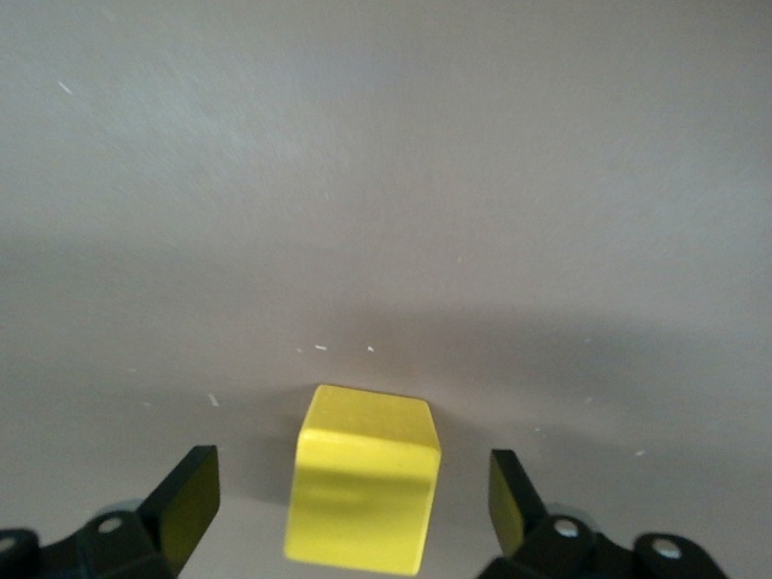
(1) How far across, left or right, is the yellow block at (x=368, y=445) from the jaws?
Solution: Right by 0.004 m.
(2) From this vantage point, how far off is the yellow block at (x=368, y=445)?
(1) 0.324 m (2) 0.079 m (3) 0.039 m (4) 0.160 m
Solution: 4
